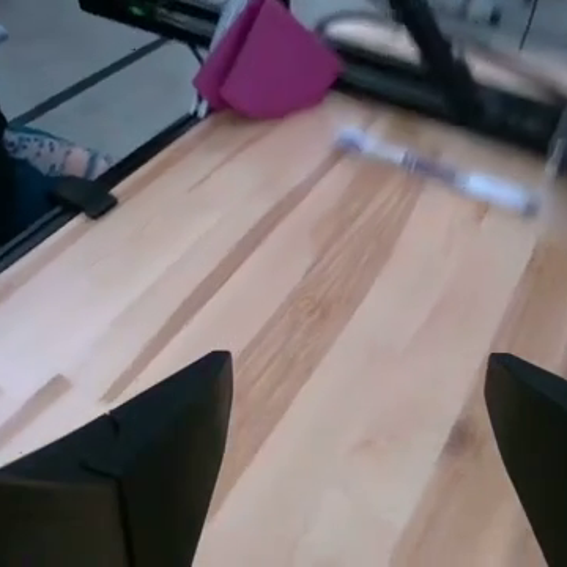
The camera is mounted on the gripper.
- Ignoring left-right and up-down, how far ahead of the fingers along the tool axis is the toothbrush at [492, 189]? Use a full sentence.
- The toothbrush at [492, 189] lies ahead of the gripper tips, along the gripper axis, by 331 millimeters.
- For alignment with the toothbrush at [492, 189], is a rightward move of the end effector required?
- yep
